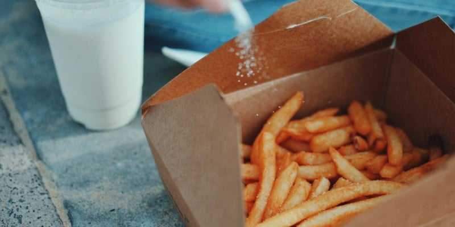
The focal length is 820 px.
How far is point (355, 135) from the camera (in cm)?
62.2
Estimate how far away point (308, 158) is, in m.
0.596
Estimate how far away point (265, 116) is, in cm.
63.2
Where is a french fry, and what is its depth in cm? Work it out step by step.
Location: (278, 121)
Edge pixels: (251, 160), (301, 92)
Size in pixels = √((301 − 251)² + (160 − 92)²) = 84 px
Real size ≈ 6.3 cm
Depth = focal length × real size / size in pixels = 820 × 6.3 / 84 = 61.5 cm
